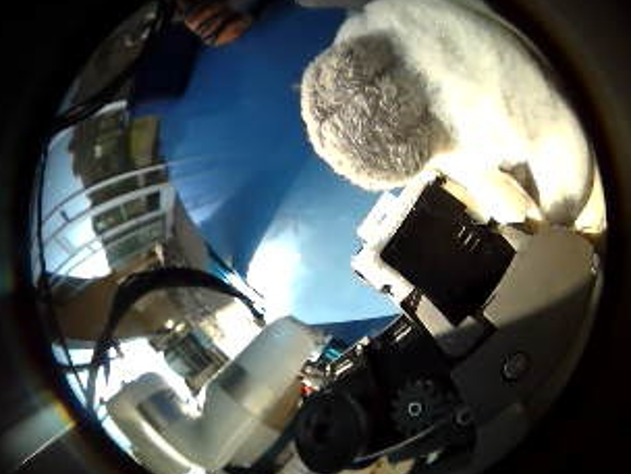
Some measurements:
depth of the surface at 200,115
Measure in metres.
It's about 0.136 m away.
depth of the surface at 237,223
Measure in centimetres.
About 16.8 cm from the camera.
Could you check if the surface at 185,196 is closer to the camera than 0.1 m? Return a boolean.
False
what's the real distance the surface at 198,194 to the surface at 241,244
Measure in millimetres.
About 115 mm.
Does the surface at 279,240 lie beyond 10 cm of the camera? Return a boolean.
True
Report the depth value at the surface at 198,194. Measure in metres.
0.199 m.
